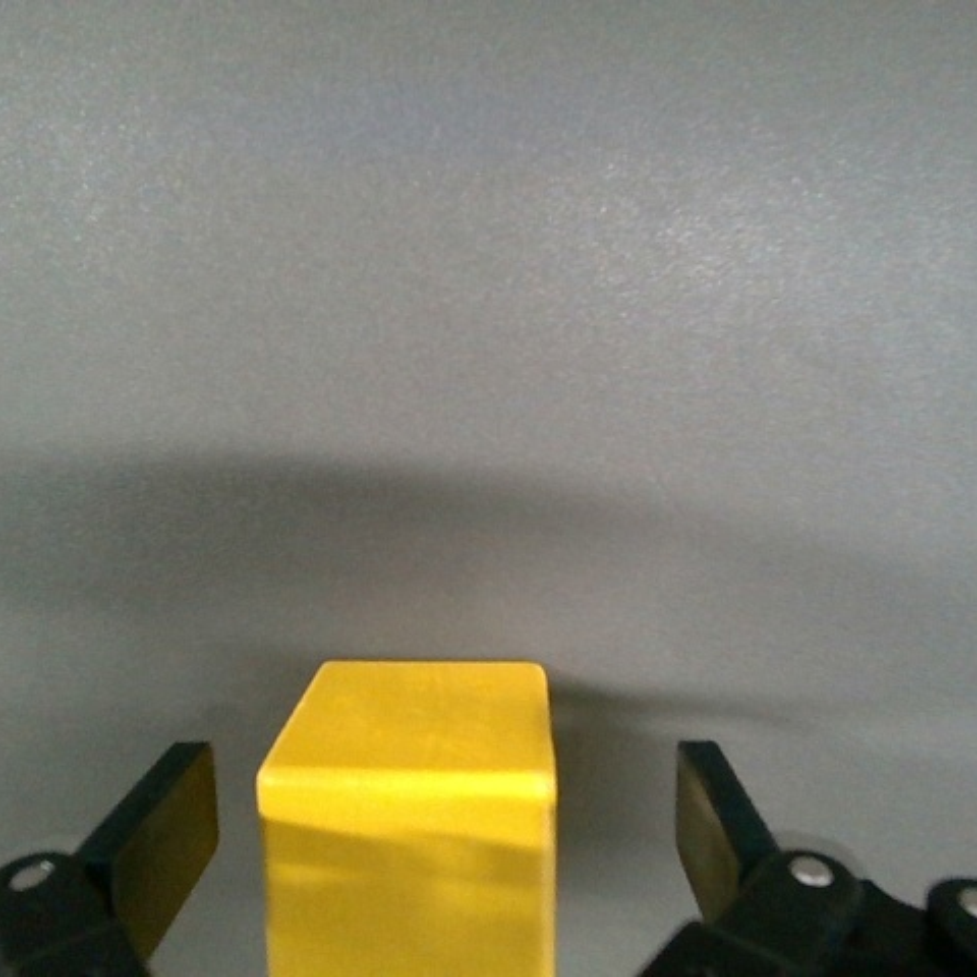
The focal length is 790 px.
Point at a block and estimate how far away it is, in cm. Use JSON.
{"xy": [406, 788], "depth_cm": 12.4}
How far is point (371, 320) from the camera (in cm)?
16.3
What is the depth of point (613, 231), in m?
0.160
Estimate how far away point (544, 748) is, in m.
0.135
